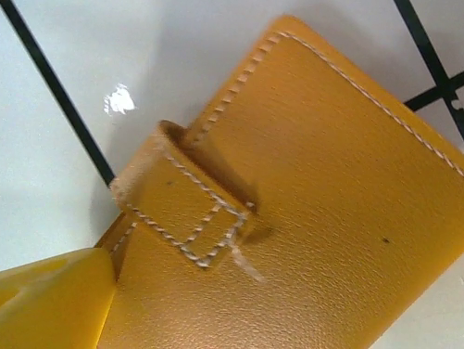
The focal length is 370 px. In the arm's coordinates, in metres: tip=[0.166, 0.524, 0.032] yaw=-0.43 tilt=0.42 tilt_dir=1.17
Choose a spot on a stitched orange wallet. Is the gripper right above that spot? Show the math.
Stitched orange wallet: pixel (347, 200)
Where the gripper would land: (290, 265)
Gap right in the picture ~ 0.014 m
Gap up in the picture ~ 0.017 m
Picture right, in the arm's axes = (cos(yaw), sin(yaw)) = (cos(-0.43), sin(-0.43)) = (0.909, -0.417)
Picture up, in the arm's axes = (-sin(yaw), cos(yaw)) = (0.417, 0.909)
Move = gap right * picture right + gap up * picture up = 0.014 * (0.909, -0.417) + 0.017 * (0.417, 0.909) = (0.020, 0.010) m
New position = tip + move = (0.166, 0.524) + (0.020, 0.010) = (0.186, 0.534) m
Distance to move = sqrt(0.020**2 + 0.010**2) = 0.022 m
Lined up (within 0.02 m)? 0.022 >= 0.02, so no
